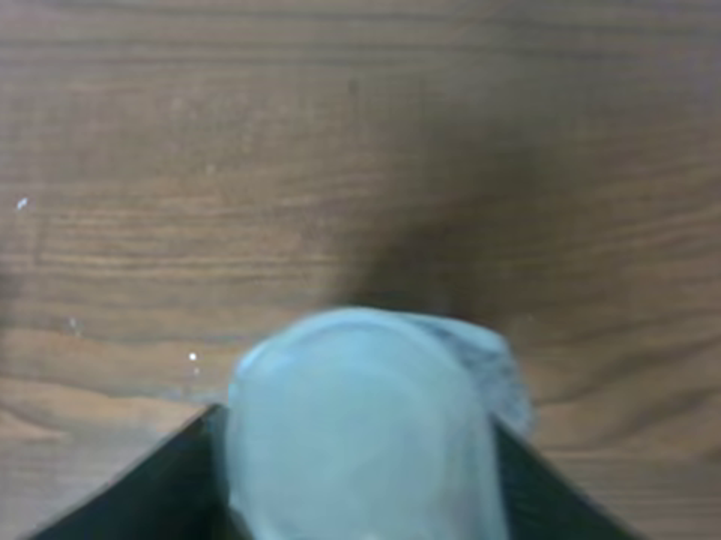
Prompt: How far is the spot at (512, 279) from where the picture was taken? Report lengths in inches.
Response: 9

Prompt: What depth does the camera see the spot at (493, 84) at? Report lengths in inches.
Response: 10

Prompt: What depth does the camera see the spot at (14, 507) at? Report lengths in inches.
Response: 9

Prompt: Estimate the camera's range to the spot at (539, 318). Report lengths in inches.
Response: 9

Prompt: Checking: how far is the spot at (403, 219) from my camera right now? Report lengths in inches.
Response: 9

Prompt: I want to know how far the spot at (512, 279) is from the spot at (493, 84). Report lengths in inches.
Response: 4

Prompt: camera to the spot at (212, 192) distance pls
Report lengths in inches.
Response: 10

